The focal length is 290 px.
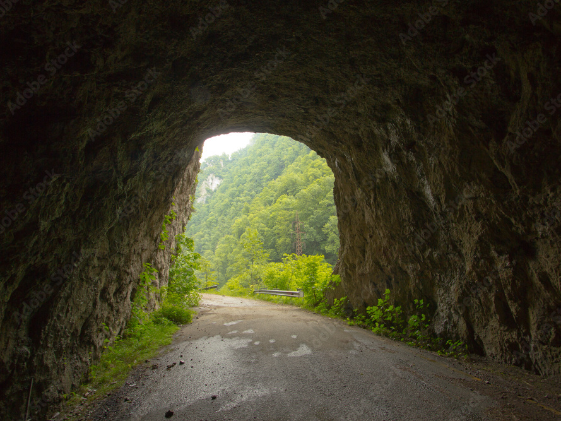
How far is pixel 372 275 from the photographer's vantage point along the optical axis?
8706 millimetres

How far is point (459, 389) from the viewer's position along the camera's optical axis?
3.82m

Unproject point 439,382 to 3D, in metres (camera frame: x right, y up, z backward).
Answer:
(2.25, -2.42, -4.06)

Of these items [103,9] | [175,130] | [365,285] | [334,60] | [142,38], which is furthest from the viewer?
[365,285]

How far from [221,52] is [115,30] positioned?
1.77m

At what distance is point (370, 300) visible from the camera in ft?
28.9

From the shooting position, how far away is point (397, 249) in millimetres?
7315

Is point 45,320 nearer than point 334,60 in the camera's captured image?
Yes

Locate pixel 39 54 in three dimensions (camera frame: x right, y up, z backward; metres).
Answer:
(-2.22, 1.44, -2.78)

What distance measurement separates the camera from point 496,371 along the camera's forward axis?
14.3 feet

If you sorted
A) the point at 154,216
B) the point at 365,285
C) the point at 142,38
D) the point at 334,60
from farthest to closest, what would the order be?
the point at 365,285 → the point at 154,216 → the point at 334,60 → the point at 142,38

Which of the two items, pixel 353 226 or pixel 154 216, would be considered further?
pixel 353 226

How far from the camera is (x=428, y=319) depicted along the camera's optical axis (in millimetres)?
6419

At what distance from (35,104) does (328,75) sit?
4438mm

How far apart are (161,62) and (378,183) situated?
18.0ft

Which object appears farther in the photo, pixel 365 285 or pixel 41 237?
pixel 365 285

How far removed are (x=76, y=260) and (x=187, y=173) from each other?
7.74 m

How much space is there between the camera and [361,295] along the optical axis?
9.30m

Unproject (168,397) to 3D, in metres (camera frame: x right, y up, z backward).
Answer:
(-1.49, -2.49, -3.96)

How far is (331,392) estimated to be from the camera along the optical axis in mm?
3844

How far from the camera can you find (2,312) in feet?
10.4

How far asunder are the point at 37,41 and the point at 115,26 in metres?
0.79

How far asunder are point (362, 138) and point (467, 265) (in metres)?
3.62
